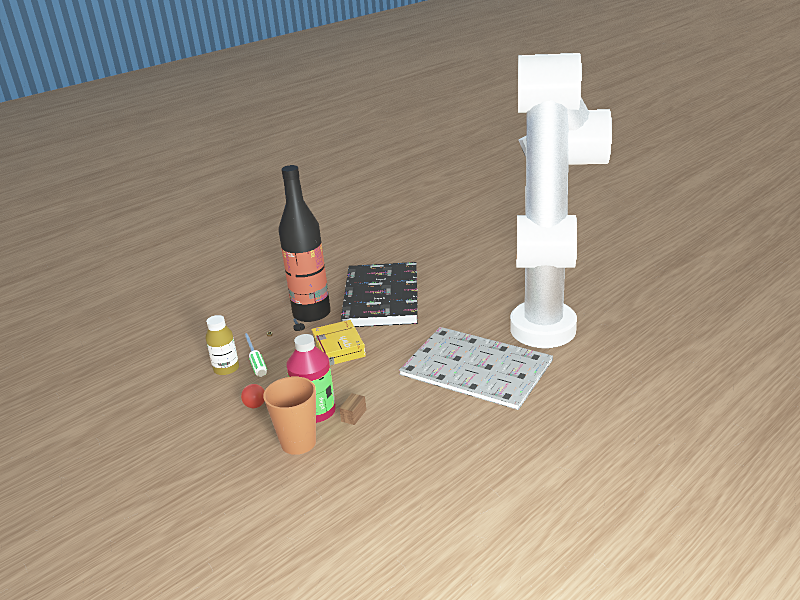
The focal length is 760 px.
Q1. The point at column 587, row 40 and the screwdriver @ column 256, row 360: distance? No need to be exact.
A1. My estimate is 8 feet.

Q2. Find the distance between the cup @ column 294, row 419 and the camera. No need to be exact.
A2. Depth: 4 feet.

Q3. what is the distance from camera to the point at column 312, row 166 minus the distance to the book @ column 477, row 367
No need to be exact.
A3. 3 feet farther.

Q4. Tell me how far into the scene the screwdriver @ column 256, row 360 sits, measured from the camera. No need to be exact.
A4. About 4 feet from the camera.

